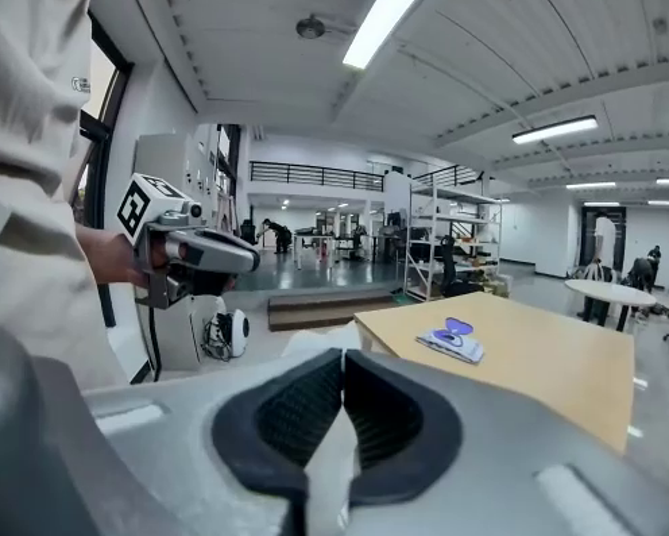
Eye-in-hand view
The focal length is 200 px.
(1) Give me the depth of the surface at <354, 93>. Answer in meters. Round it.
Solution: The surface at <354, 93> is at a depth of 1.82 meters.
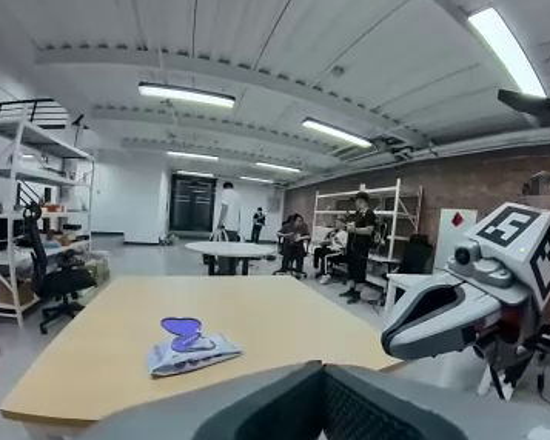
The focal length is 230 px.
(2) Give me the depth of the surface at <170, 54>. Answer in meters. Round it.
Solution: The surface at <170, 54> is at a depth of 2.45 meters.
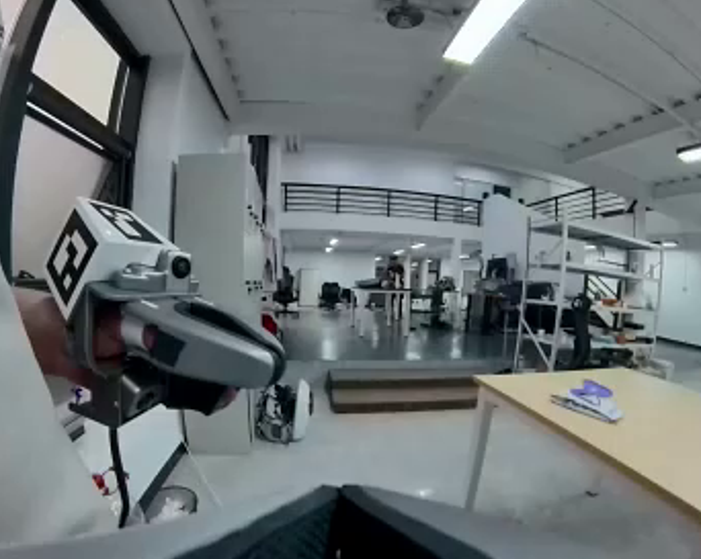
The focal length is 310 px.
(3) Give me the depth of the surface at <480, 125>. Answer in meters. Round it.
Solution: The surface at <480, 125> is at a depth of 3.33 meters.
